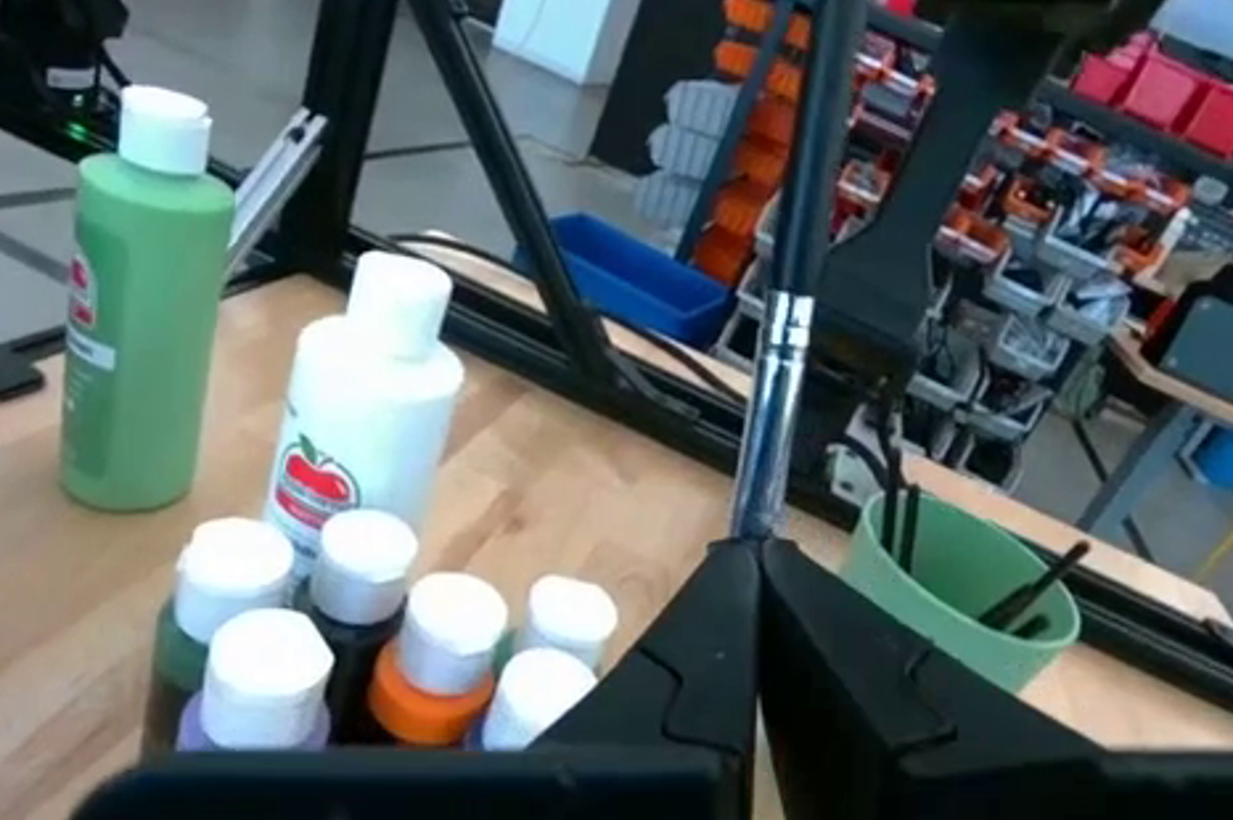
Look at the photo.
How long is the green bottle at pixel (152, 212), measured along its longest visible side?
about 164 millimetres
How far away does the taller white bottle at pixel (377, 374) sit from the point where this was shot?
about 245 millimetres
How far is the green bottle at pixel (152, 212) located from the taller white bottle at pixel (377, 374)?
about 120 millimetres
